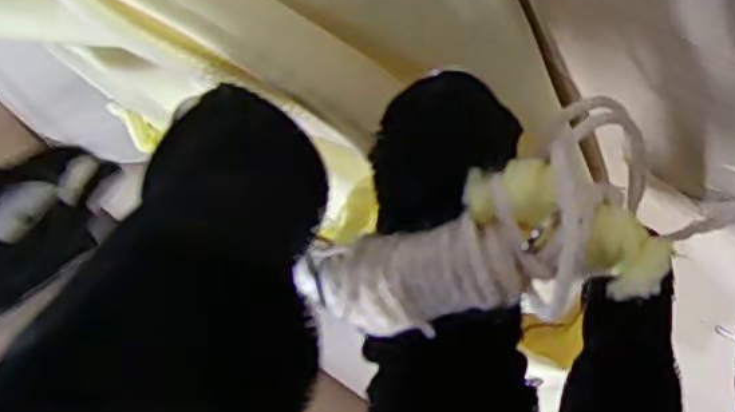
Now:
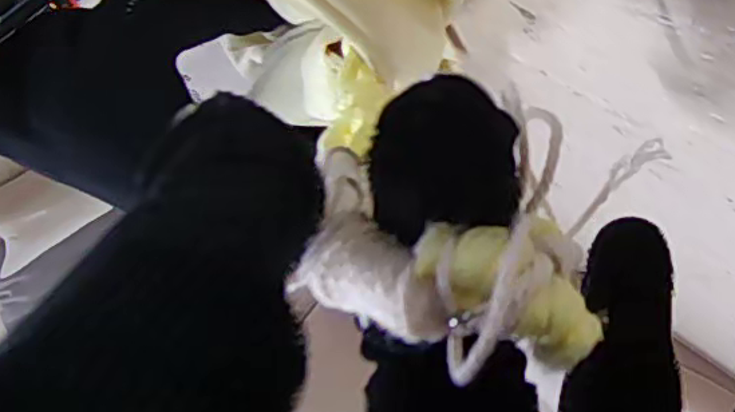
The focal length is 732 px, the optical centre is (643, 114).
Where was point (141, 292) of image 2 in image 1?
on the gripper
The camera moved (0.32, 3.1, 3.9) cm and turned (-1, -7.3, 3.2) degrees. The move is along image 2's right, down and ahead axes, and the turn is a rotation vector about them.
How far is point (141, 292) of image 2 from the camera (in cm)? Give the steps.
Match in image 1: it moves with the camera, so can't triangulate
Depth: about 6.2 cm
